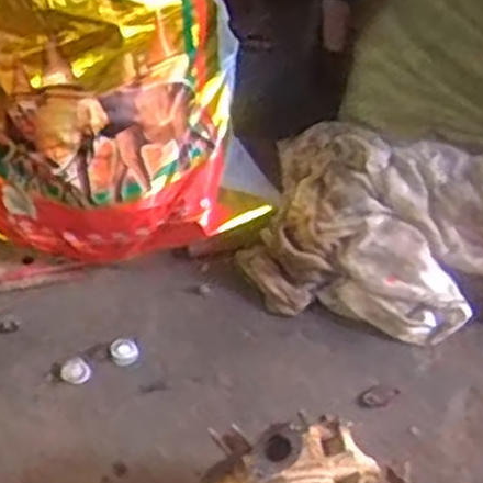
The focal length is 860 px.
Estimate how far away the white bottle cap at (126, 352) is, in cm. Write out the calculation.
Endpoints: (108, 352), (140, 352)
Actual size ≈ 3.5 cm
Size in pixels = 140 − 108 = 32 px
Depth = focal length × actual size ÷ size in pixels = 860 × 3.5 ÷ 32 = 94.1 cm
